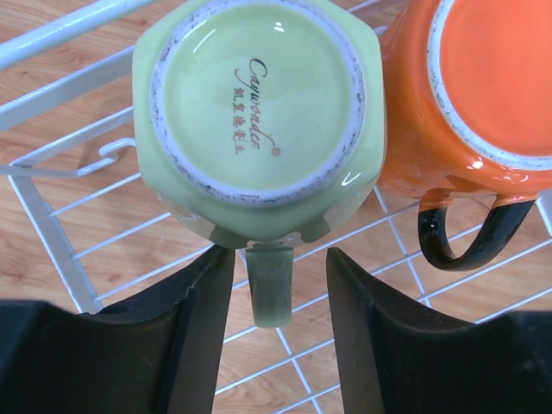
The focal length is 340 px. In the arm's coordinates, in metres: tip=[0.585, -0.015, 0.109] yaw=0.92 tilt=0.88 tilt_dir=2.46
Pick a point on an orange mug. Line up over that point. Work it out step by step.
Orange mug: pixel (468, 62)
Spot straight below the gripper: (279, 251)
Offset right in the image: about 0.055 m
Offset up in the image: about 0.063 m
Image right, in the arm's axes = (cos(yaw), sin(yaw)) = (cos(0.92), sin(0.92)) = (0.606, 0.796)
Image up, in the arm's axes = (-sin(yaw), cos(yaw)) = (-0.796, 0.606)
Move = offset right * image right + offset up * image up = 0.055 * (0.606, 0.796) + 0.063 * (-0.796, 0.606) = (-0.017, 0.082) m
Target = tip + move = (0.585, -0.015) + (-0.017, 0.082) = (0.568, 0.067) m
Distance to move = sqrt((-0.017)^2 + 0.082^2) = 0.084 m
Lined up before moving (within 0.02 m)? 0.084 >= 0.02, so no
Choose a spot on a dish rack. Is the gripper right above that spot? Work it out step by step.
Dish rack: pixel (21, 172)
Spot straight below the gripper: (279, 251)
Offset right in the image: about -0.134 m
Offset up in the image: about 0.036 m
Image right, in the arm's axes = (cos(yaw), sin(yaw)) = (cos(0.92), sin(0.92)) = (0.606, 0.796)
Image up, in the arm's axes = (-sin(yaw), cos(yaw)) = (-0.796, 0.606)
Move = offset right * image right + offset up * image up = -0.134 * (0.606, 0.796) + 0.036 * (-0.796, 0.606) = (-0.110, -0.085) m
Target = tip + move = (0.585, -0.015) + (-0.110, -0.085) = (0.475, -0.100) m
Distance to move = sqrt((-0.110)^2 + (-0.085)^2) = 0.139 m
Lined up (within 0.02 m)? 0.139 >= 0.02, so no
